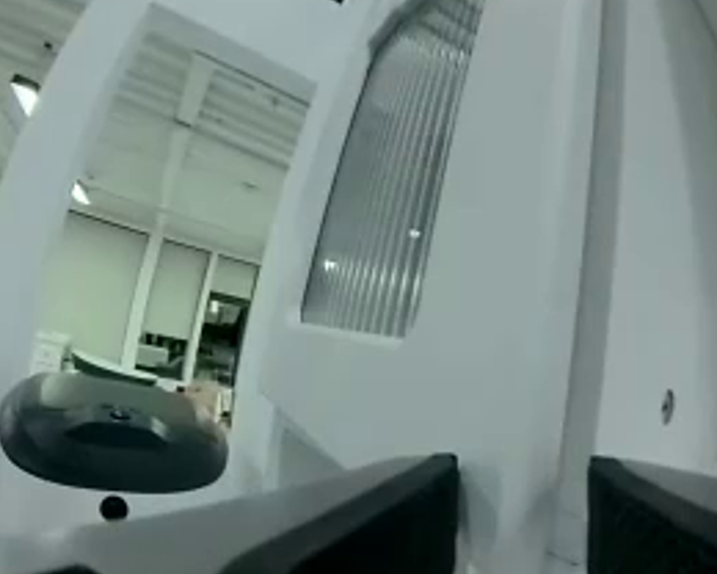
distance from camera to the point at 365,481?
91 mm
Please tell me the depth of the point at 522,258 as seen from the camera.
106 mm
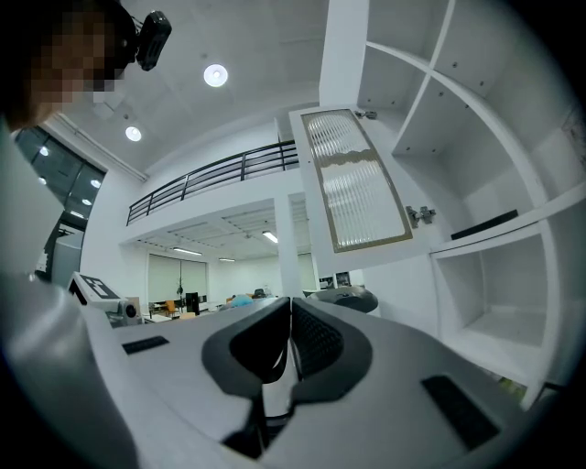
distance from camera to the point at 289,209?
1931 mm
Please tell me the depth of the point at 253,114 as seen from the camera.
2741 mm
